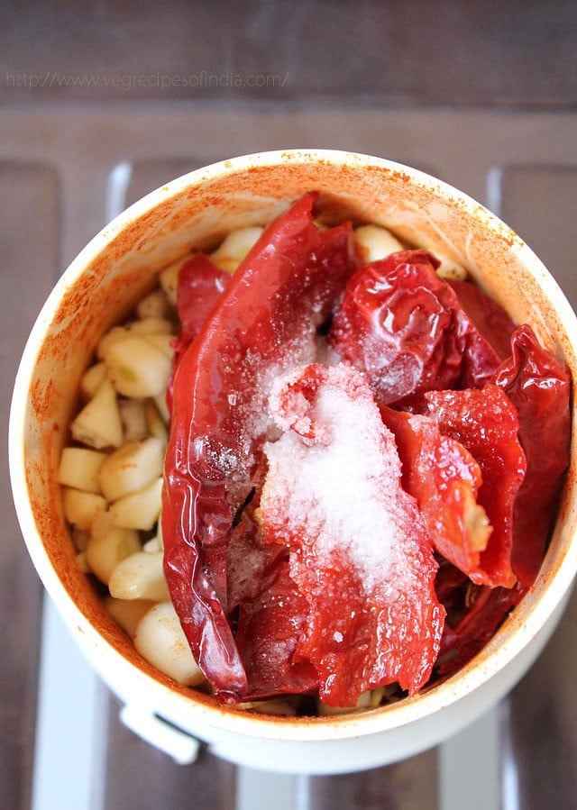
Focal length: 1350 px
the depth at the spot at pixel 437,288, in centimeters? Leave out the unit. 20.5
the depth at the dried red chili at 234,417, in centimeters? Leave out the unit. 19.5
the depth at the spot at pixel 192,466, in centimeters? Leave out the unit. 19.1
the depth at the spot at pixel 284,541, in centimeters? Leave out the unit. 19.1
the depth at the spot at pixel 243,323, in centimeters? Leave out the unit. 19.8
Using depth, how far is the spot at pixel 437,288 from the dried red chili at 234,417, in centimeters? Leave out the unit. 3.7
